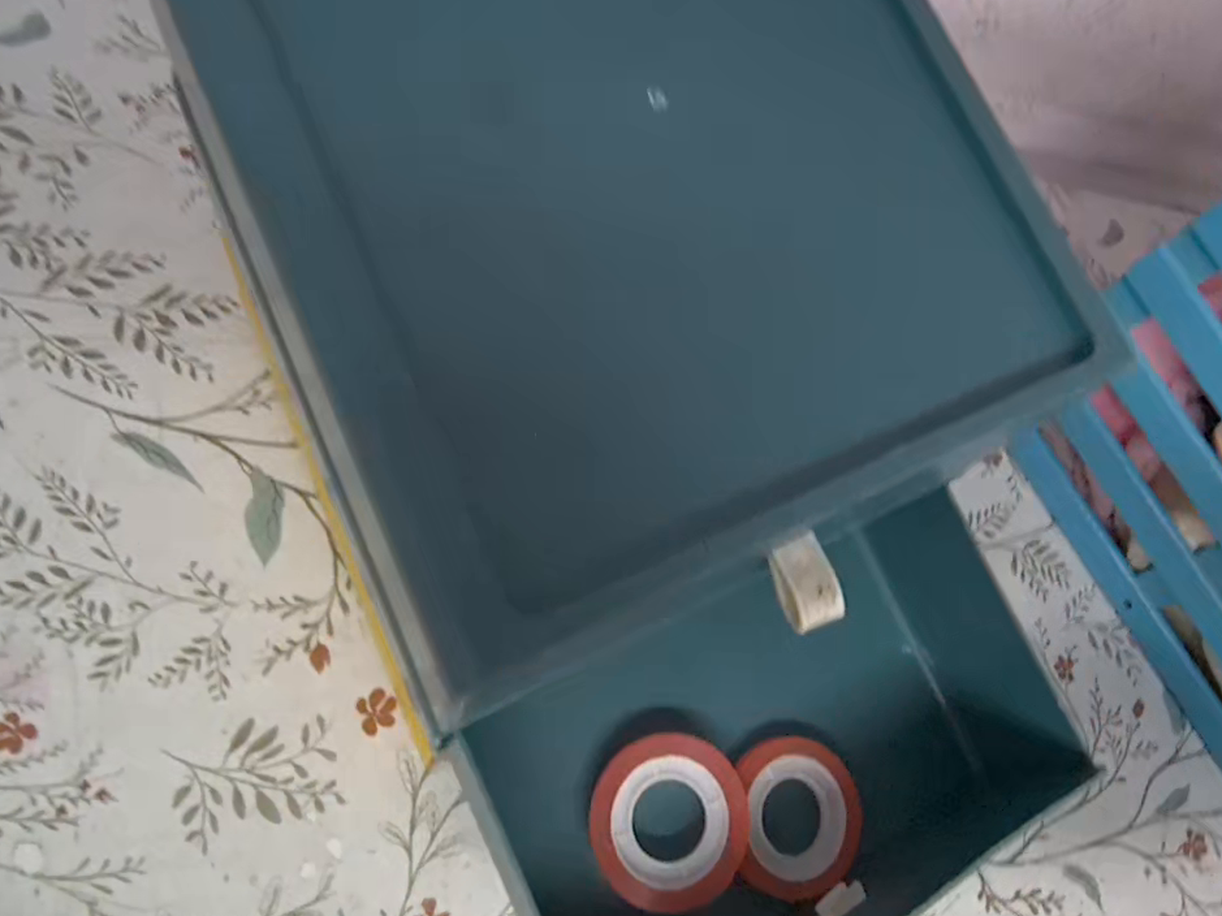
**So how far away from us is the red tape roll seen at (661, 760) in this picture?
Options: 22.8 in | 13.3 in**
13.3 in

**Could a parallel gripper set to 5.6 in close around the red tape roll seen at (661, 760)?
Options: No | Yes**
Yes

